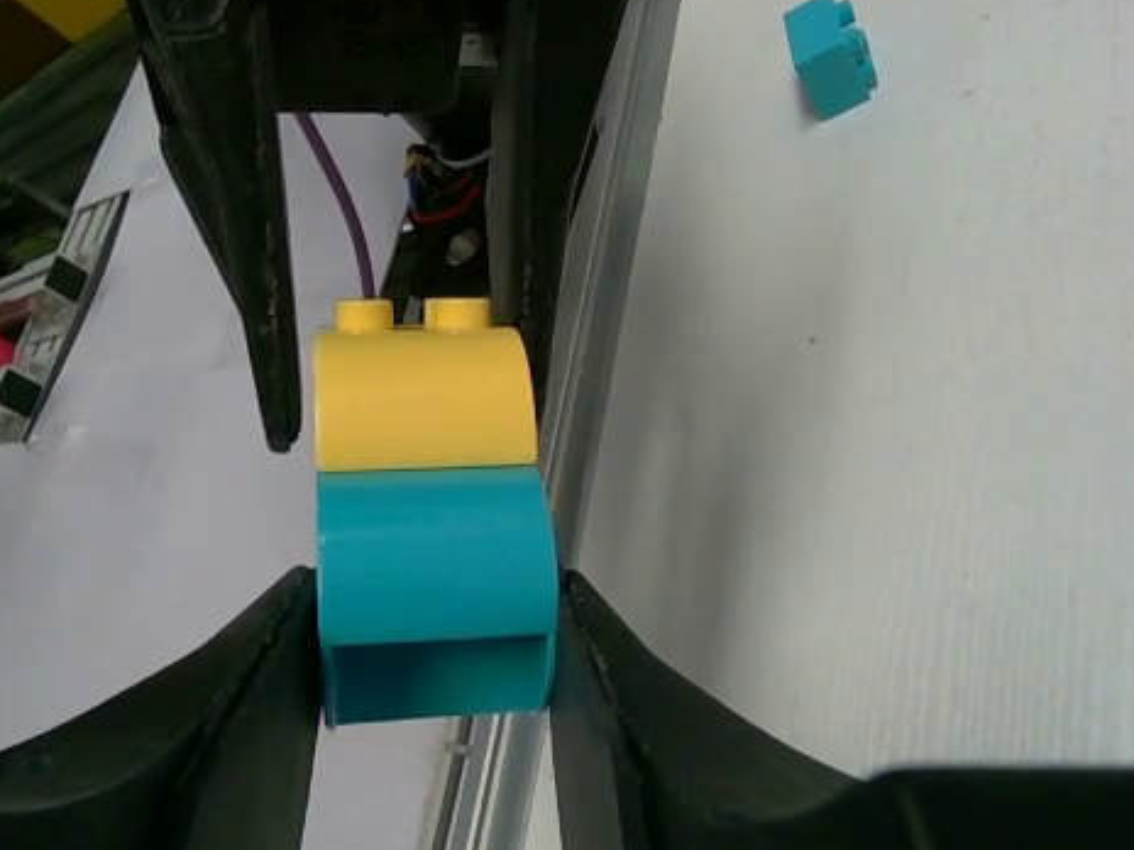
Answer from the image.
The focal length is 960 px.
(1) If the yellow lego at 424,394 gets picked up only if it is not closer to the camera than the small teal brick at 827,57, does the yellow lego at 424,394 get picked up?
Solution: No.
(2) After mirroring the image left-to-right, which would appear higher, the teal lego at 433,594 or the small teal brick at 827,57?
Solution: The small teal brick.
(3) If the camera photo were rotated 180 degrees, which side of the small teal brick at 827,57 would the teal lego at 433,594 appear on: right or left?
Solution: Right.
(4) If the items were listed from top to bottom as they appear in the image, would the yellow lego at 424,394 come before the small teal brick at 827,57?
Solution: No.
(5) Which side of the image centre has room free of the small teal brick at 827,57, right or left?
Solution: Left.
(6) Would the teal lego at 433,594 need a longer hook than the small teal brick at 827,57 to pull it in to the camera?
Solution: No.
